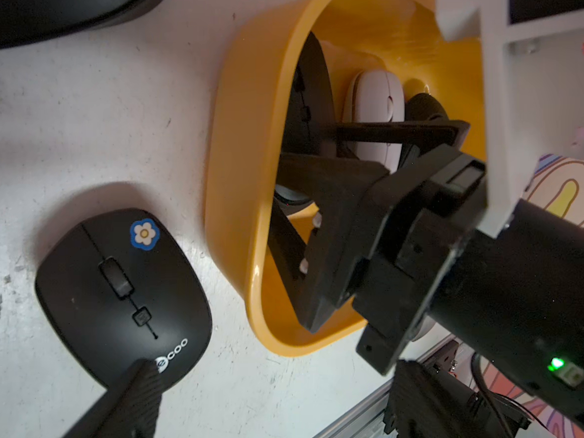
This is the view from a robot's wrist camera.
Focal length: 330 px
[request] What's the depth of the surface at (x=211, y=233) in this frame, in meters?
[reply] I'd estimate 0.166 meters.
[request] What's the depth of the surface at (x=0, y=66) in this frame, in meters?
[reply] I'd estimate 0.106 meters.
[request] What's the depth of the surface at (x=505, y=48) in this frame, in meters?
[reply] I'd estimate 0.104 meters.
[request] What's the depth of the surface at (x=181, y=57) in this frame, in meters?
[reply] I'd estimate 0.145 meters.
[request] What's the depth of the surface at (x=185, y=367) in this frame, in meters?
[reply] I'd estimate 0.168 meters.
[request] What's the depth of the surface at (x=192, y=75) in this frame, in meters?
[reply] I'd estimate 0.151 meters.
